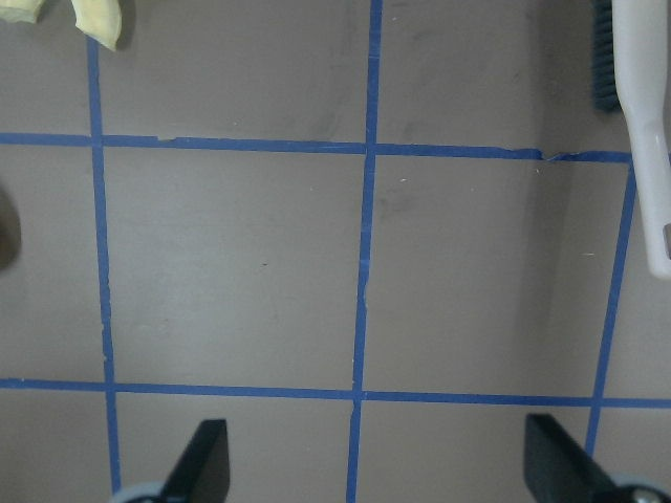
What translation, sideways and vertical only, points the jaws at the white brush handle?
A. left: 22 centimetres / down: 21 centimetres
B. left: 22 centimetres / up: 21 centimetres
C. right: 22 centimetres / down: 21 centimetres
D. right: 22 centimetres / up: 21 centimetres

D

How far away along the pointing direction is the pale slice at pixel (99, 16) from the gripper fingertips?
A. 50 centimetres
B. 25 centimetres

B

If I want the fingers aimed exactly at the pale slice at pixel (99, 16), how do I shift them without going forward?
A. left: 20 centimetres / up: 23 centimetres
B. left: 20 centimetres / down: 23 centimetres
C. right: 20 centimetres / down: 23 centimetres
D. right: 20 centimetres / up: 23 centimetres

A

Camera-to-white brush handle range?
A. 24 centimetres
B. 36 centimetres

B

